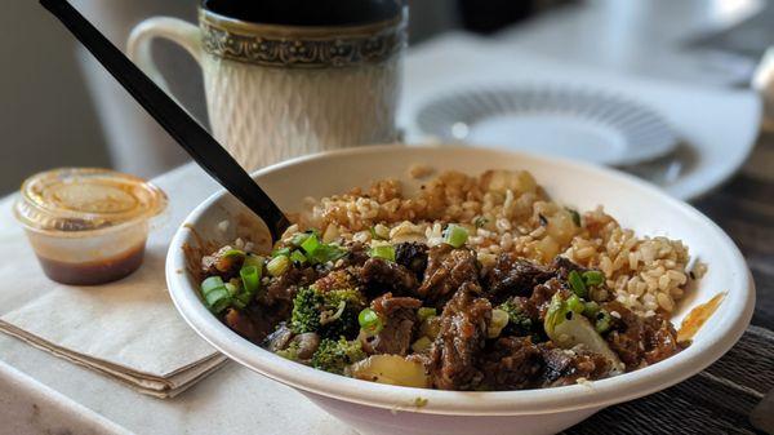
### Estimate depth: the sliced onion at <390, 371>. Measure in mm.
391 millimetres

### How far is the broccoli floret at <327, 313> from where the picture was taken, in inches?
16.4 inches

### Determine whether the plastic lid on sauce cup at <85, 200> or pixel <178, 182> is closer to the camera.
the plastic lid on sauce cup at <85, 200>

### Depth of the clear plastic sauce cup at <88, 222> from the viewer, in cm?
48.7 centimetres

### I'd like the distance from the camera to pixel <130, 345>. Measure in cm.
45.4 centimetres

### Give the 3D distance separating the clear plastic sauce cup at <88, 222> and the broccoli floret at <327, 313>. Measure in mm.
127 millimetres

